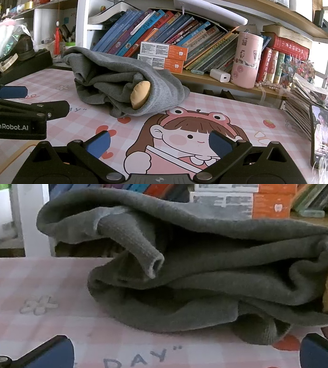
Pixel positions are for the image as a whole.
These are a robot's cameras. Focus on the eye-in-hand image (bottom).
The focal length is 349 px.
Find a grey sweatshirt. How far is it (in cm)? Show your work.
Pixel: (211, 272)
Opposite edges: (187, 331), (207, 214)
Size in pixels = √((207 − 187)² + (331 − 214)²) = 119 px
Physical size ≈ 9.4 cm
Distance from the camera = focal length × physical size ÷ size in pixels = 349 × 9.4 ÷ 119 = 27.6 cm
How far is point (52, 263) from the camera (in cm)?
42.6
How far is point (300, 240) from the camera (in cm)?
24.8
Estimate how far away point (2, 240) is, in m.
0.510
